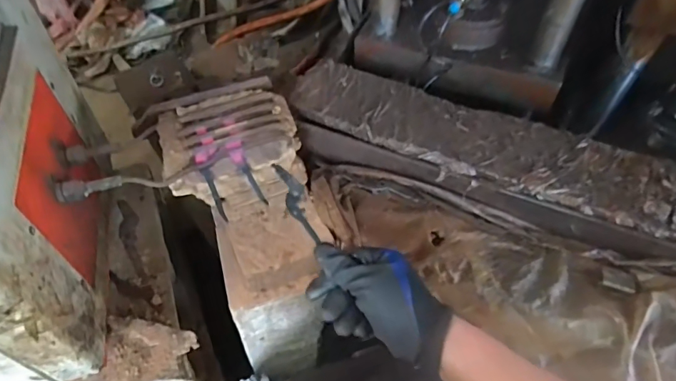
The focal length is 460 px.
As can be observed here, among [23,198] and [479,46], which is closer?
[23,198]

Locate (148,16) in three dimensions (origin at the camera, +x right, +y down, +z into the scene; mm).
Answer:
(-738, -671, 1728)

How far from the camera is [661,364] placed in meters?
0.466

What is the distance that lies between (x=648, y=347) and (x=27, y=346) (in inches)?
24.02

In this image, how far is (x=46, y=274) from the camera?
426 millimetres

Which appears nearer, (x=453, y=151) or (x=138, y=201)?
(x=453, y=151)

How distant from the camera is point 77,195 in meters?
0.494

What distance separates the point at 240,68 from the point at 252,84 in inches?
7.14

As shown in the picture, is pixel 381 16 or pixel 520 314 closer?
pixel 520 314

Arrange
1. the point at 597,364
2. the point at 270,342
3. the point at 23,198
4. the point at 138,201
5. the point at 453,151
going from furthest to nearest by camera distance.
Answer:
the point at 138,201, the point at 270,342, the point at 453,151, the point at 597,364, the point at 23,198

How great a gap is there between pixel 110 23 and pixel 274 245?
1561 millimetres

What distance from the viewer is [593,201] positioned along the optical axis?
0.530 metres

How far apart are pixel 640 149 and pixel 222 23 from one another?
4.582 feet

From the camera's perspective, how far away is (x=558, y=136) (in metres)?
0.590

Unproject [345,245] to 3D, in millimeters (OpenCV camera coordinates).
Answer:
(7, 66, 543)

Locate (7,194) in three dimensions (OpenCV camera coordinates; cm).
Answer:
(-30.0, 0.3, 38.9)

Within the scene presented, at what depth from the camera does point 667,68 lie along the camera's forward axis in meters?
0.712

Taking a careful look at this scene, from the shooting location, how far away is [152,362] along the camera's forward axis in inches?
22.73

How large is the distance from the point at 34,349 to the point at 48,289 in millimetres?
66

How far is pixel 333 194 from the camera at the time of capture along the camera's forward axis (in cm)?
56.6

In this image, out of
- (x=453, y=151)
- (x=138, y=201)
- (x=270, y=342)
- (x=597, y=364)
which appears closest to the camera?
(x=597, y=364)

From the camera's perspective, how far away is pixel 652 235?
1.692 ft

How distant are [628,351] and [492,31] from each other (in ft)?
1.426
